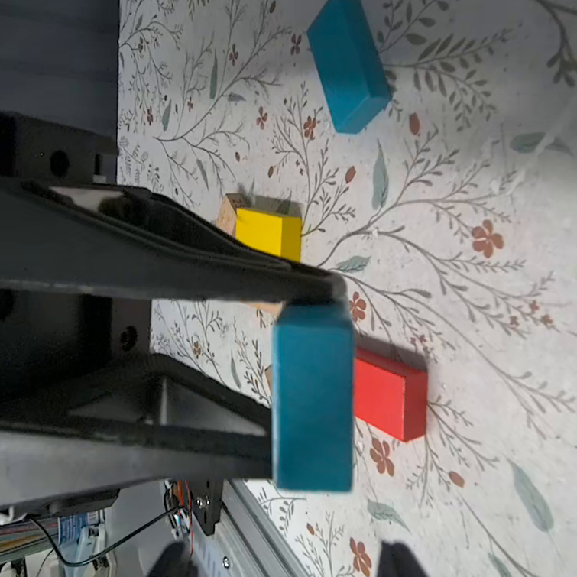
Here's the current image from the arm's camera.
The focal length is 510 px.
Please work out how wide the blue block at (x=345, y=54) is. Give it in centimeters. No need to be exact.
3 centimeters
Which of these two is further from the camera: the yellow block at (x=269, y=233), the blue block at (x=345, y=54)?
the yellow block
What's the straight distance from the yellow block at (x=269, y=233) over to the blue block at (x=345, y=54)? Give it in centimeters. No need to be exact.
11 centimeters
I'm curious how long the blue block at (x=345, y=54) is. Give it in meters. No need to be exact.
0.06 meters
